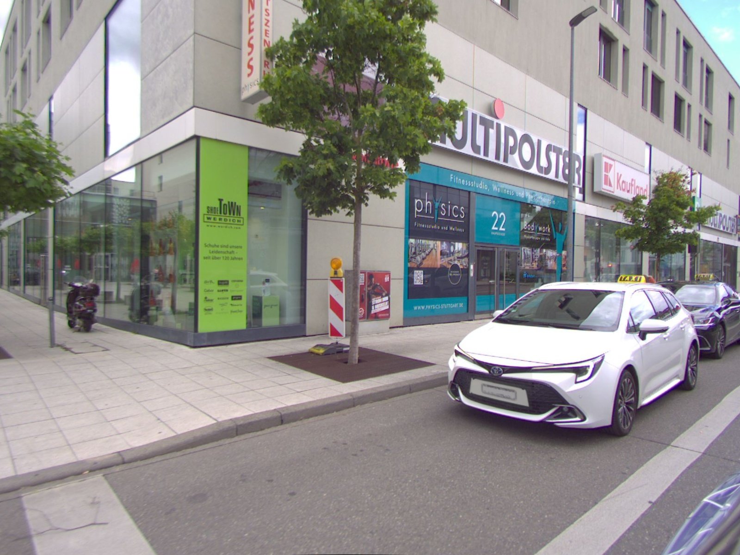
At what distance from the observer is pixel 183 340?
8304mm

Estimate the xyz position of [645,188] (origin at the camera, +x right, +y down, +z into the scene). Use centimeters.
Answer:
(1303, -409, 2234)

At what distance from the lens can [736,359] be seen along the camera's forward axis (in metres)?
8.64

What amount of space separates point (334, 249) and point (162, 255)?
473 centimetres

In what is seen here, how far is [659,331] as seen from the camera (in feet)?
17.4

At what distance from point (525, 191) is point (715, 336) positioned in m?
7.80

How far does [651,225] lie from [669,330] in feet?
49.2

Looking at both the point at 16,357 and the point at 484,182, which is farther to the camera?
the point at 484,182

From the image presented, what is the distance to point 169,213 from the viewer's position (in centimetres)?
1086

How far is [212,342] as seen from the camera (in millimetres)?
8167

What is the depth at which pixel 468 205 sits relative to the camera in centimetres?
1335

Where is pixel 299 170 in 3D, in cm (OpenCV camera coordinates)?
(-108, -155, 687)

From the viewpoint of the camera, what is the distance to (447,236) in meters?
12.8

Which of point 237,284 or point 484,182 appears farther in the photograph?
point 484,182

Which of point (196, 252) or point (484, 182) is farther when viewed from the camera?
point (484, 182)

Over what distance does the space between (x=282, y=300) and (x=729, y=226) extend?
38758mm

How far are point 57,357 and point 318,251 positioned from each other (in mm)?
5042

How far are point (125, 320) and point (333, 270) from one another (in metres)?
7.13

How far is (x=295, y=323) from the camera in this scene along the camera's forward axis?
943 cm

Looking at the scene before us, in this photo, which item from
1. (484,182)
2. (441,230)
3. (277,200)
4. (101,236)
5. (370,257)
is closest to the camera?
(277,200)

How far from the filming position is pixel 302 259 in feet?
32.4

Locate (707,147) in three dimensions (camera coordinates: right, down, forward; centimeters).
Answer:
(2231, -830, 3138)

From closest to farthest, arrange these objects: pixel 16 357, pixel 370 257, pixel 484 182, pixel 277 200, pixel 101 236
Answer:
pixel 16 357 < pixel 277 200 < pixel 370 257 < pixel 484 182 < pixel 101 236
